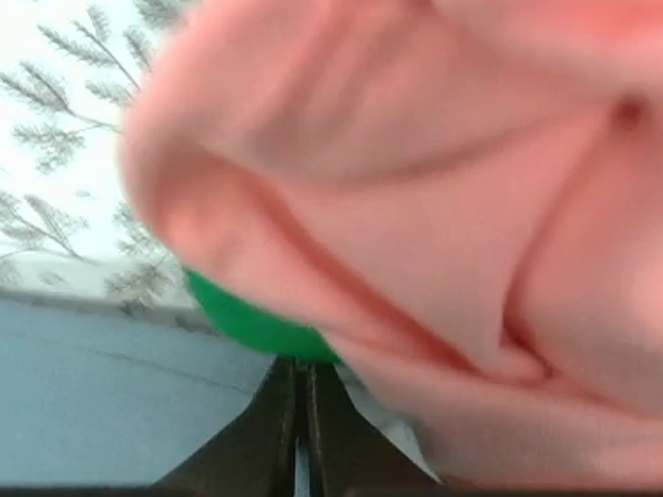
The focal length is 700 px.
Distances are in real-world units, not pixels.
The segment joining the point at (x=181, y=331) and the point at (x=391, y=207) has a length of twelve centimetres.
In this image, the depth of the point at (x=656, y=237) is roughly eight centimetres.
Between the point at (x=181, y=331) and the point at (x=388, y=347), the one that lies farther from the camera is the point at (x=181, y=331).
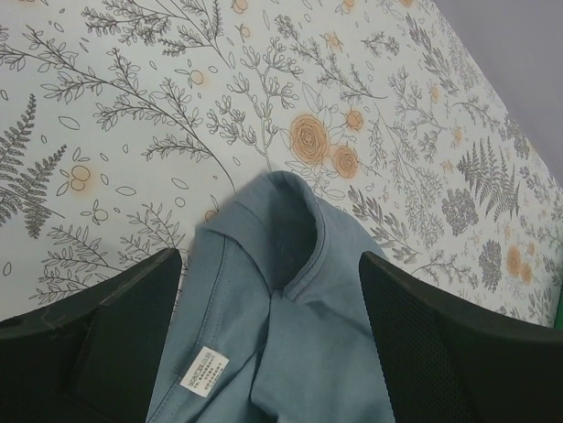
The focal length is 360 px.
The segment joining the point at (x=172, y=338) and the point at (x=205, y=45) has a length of eighteen centimetres.
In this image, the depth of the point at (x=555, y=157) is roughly fifty-four centimetres.
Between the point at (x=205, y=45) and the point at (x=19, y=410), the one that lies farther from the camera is the point at (x=205, y=45).
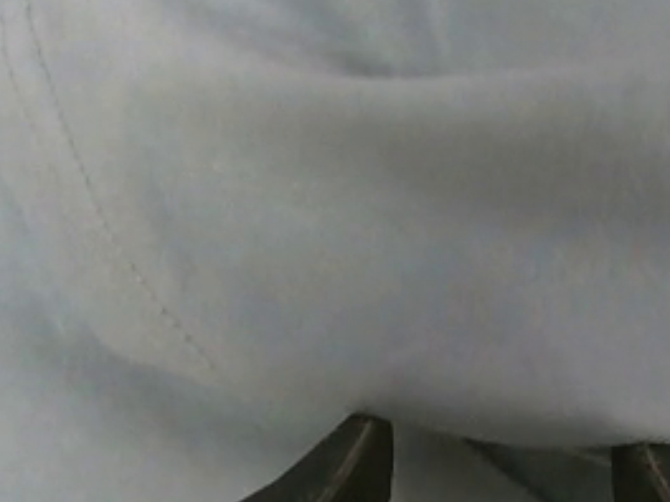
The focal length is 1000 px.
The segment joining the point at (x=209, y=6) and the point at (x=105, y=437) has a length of eight centimetres.
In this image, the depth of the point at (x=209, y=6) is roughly sixteen centimetres.
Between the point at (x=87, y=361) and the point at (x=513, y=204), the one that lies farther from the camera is the point at (x=87, y=361).
